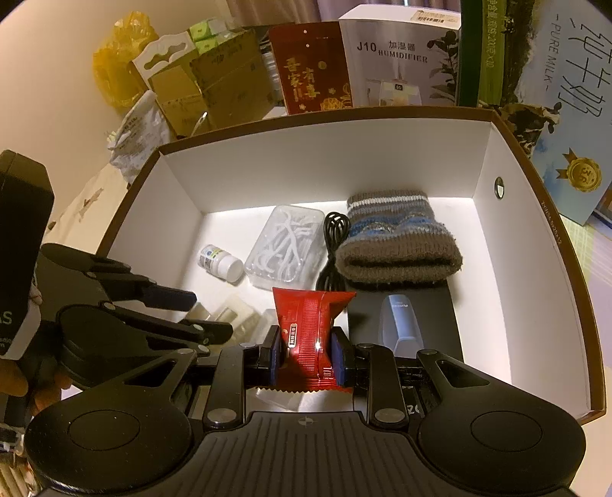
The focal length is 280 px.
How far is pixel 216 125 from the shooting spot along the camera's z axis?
91.7 cm

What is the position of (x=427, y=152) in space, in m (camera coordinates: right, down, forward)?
(0.116, -0.106, 0.240)

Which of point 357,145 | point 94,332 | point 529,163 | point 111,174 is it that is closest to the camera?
point 94,332

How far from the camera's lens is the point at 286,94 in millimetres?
366

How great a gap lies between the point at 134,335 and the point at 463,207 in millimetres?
316

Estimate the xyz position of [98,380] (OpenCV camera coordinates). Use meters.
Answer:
(-0.089, 0.050, 0.092)

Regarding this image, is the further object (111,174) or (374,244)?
(111,174)

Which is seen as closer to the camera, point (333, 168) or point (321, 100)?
point (333, 168)

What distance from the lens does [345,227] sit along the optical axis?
0.271 metres

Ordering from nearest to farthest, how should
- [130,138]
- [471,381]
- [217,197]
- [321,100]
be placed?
[471,381] < [217,197] < [321,100] < [130,138]

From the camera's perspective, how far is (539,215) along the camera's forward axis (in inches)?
5.76

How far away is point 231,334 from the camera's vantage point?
208 mm

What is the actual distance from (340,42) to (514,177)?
256mm

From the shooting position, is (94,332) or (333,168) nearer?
(94,332)

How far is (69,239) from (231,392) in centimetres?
135.6

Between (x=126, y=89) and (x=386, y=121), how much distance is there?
1.337 meters

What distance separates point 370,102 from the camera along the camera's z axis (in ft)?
1.014

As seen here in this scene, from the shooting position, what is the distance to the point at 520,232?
0.586ft

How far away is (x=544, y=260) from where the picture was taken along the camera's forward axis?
0.144 metres

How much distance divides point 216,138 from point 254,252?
0.119 metres

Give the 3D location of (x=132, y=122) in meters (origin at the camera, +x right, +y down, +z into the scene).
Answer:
(-0.594, -0.488, 0.769)

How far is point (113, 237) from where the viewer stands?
0.212 meters

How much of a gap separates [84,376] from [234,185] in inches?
10.14
